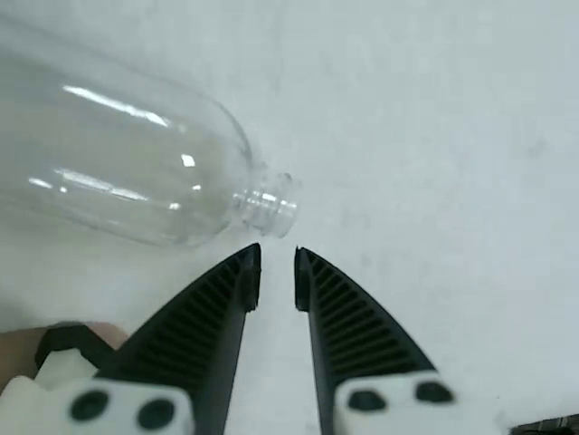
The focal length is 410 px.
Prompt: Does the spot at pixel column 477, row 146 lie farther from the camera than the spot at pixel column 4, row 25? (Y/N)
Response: Y.

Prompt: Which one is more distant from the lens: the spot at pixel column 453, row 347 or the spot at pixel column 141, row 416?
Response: spot at pixel column 453, row 347

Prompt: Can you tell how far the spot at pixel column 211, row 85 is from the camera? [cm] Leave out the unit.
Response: 13.5

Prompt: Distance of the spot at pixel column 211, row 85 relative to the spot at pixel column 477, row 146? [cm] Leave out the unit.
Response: 10.0

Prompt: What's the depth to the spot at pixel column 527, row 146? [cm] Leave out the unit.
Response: 15.8

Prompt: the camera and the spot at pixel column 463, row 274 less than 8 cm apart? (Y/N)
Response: N.

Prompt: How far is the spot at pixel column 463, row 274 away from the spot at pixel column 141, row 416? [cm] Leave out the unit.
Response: 14.0

